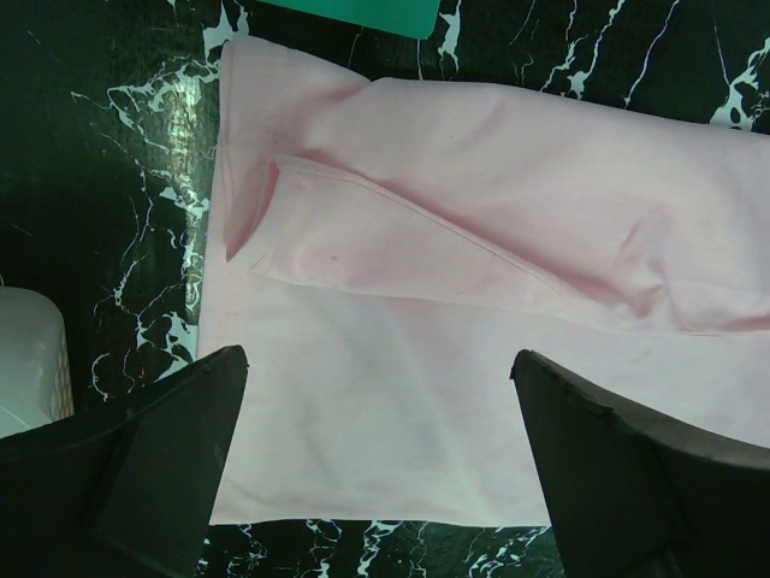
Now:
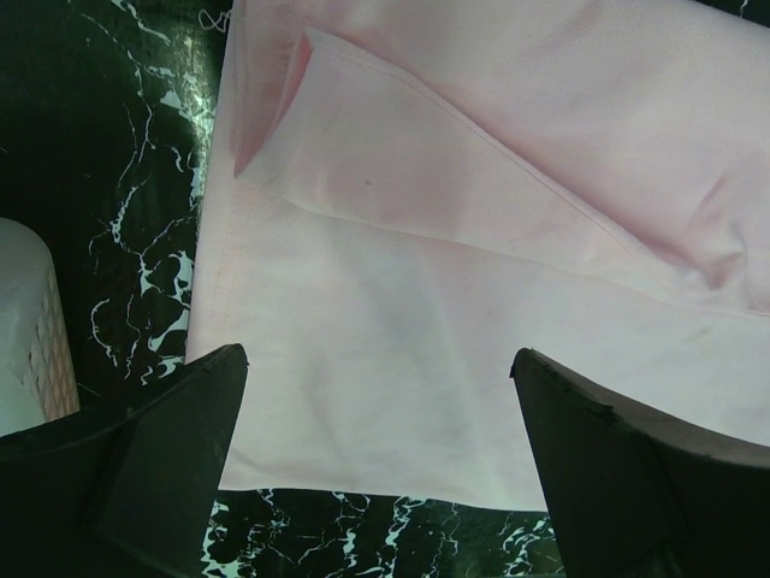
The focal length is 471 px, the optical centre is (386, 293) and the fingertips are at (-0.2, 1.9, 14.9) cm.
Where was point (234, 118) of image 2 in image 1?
[224, 216]
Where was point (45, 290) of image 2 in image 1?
[59, 348]
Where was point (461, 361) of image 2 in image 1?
[431, 395]
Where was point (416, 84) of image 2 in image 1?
[364, 183]
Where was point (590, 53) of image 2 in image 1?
[503, 144]
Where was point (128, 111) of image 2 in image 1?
[133, 202]
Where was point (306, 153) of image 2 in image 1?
[283, 242]
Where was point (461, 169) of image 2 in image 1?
[410, 241]
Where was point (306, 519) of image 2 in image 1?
[282, 550]
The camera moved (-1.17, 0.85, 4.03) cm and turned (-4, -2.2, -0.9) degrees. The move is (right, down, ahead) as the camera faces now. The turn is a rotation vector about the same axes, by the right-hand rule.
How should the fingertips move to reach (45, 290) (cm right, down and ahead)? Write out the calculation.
In image 1: (59, 348)
Lens distortion: small
With the camera's turn undone = (59, 348) rotated by (4, 2.2, 0.9) degrees = (86, 309)
Disparity in x = 86 - 45 = 41 px
Pixels from centre = 86 - 386 = -300 px
Depth = (focal length * move right - pixels from centre * move ahead) / disparity = (471 * (-1.17) - (-300) * 4.03) / 41 = (-551.07 - (-1209)) / 41 = 657.93 / 41 = 16.0 cm
Right of the camera ≈ -11.8 cm
Down from the camera ≈ -0.1 cm
From the fingertips = (right, down, depth) - fingertips = (-11.8, -0.1, 16.0) - (-0.2, 1.9, 14.9) = (-11.6, -2.0, 1.1) cm
Is that point where the fingertips would close? no
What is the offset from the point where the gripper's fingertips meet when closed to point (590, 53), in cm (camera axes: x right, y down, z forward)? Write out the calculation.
In image 1: (503, 144)
Lens distortion: small
With the camera's turn undone = (503, 144) rotated by (4, 2.2, 0.9) degrees = (528, 107)
Disparity in x = 528 - 590 = -62 px
Pixels from centre = 528 - 386 = 142 px
Depth = (focal length * move right - pixels from centre * move ahead) / disparity = (471 * (-1.17) - 142 * 4.03) / (-62) = (-551.07 - 572.26) / (-62) = -1123.33 / (-62) = 18.1 cm
Right of the camera = (x - centre x) * depth / focal length = (590 - 386) * 18.1 / 471 = 7.8 cm
Down from the camera = (y - centre y) * depth / focal length = (53 - 293) * 18.1 / 471 = -9.2 cm
From the fingertips = (right, down, depth) - fingertips = (7.8, -9.2, 18.1) - (-0.2, 1.9, 14.9) = (8.0, -11.1, 3.2) cm
Is that point where the fingertips would close? no
